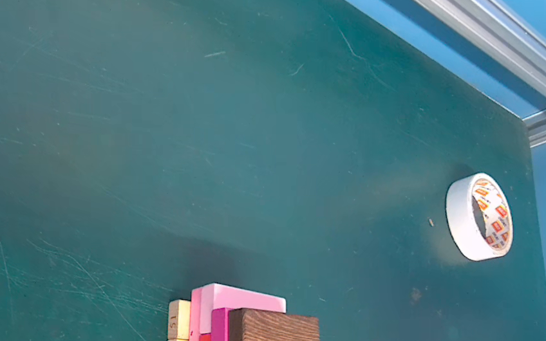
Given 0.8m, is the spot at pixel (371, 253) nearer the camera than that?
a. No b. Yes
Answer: b.
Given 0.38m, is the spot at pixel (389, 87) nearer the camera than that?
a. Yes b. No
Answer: b.
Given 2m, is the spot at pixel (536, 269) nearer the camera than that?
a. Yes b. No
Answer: a.
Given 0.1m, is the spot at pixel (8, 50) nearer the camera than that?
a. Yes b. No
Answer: b.
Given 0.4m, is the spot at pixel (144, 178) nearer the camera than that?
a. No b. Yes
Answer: b.
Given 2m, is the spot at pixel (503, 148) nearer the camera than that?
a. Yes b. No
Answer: a.
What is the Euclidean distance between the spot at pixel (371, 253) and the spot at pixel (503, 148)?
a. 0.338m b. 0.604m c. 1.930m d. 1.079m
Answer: a.
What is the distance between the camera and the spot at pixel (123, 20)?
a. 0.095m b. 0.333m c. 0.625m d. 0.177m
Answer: b.
